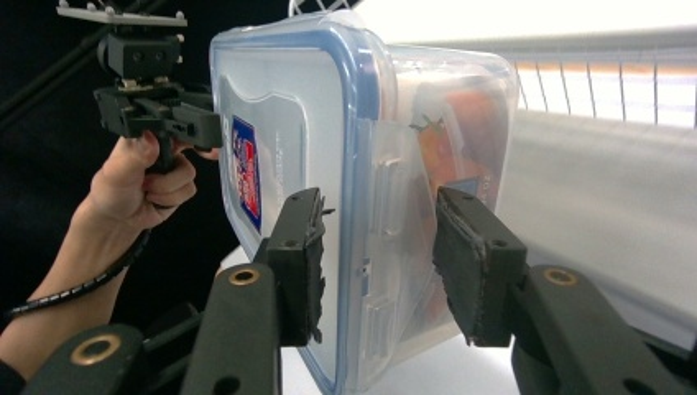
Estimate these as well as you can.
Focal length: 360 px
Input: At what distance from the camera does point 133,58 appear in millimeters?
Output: 270 mm
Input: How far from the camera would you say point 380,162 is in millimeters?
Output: 92 mm
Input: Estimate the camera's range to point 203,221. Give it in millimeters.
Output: 1314 mm
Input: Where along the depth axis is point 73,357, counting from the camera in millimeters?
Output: 52 mm
